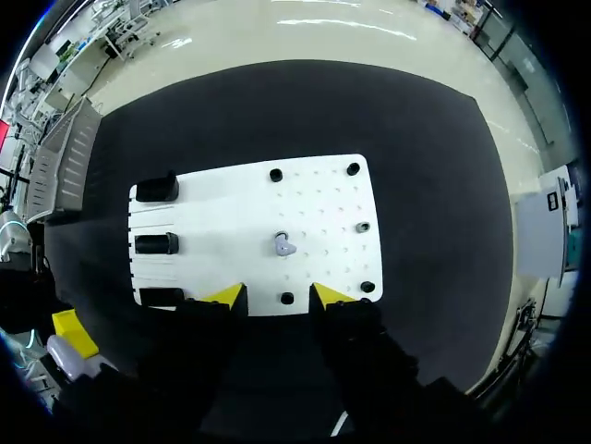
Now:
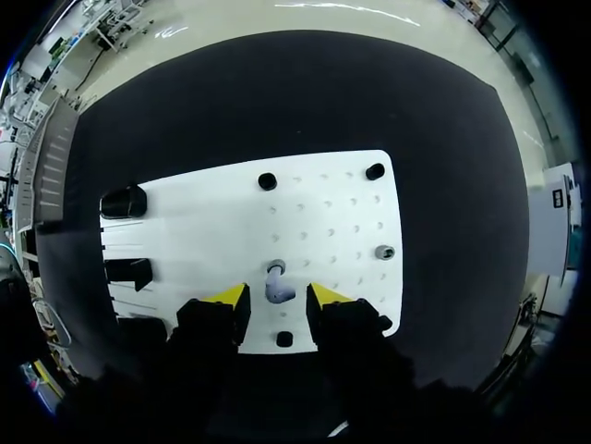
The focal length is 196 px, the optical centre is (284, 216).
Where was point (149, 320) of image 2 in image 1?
[169, 290]
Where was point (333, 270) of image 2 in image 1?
[324, 240]
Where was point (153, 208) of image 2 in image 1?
[184, 195]
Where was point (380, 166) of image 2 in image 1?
[356, 164]
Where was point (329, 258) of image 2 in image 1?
[320, 231]
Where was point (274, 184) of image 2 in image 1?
[281, 177]
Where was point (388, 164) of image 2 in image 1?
[363, 163]
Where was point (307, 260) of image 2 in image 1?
[304, 232]
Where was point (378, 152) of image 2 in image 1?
[356, 155]
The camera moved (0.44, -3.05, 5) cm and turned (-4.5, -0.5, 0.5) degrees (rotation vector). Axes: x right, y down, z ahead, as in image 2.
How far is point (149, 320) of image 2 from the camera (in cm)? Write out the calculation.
In image 1: (169, 290)
Lens distortion: too large to triangulate
Estimated depth ≈ 13.0 cm
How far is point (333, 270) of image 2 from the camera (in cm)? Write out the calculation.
In image 1: (324, 240)
Lens distortion: small
With the camera's turn undone = (324, 240) rotated by (4.5, 0.5, -0.5) degrees = (326, 224)
Disparity in y = 224 − 270 = -46 px
Pixels from centre = 224 − 216 = 8 px
Depth = (focal length × move down − pixels from centre × move ahead) / disparity = (196 × (-3.05) − 8 × 5) / (-46) = (-597.8 − 40) / (-46) = -637.8 / (-46) = 13.9 cm
